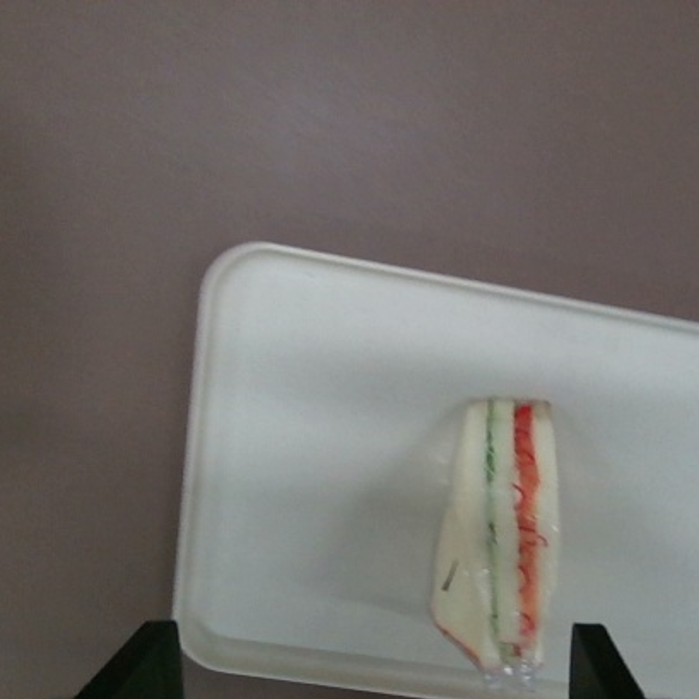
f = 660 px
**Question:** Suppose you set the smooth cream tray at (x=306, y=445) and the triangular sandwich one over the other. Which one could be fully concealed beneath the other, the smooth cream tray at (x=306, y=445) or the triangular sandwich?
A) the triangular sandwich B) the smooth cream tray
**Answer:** A

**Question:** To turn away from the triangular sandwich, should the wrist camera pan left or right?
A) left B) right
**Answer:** A

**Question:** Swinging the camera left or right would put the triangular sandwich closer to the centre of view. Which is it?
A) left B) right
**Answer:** B

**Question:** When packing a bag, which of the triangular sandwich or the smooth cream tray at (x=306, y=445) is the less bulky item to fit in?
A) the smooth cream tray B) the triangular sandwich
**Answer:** B

